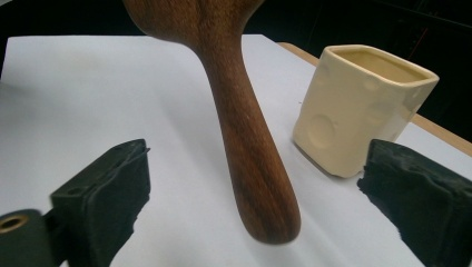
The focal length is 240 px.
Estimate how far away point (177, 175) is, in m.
0.22
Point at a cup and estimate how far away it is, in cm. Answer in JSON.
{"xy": [371, 88], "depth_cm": 18.6}
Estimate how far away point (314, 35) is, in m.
1.52
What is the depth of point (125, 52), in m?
0.40
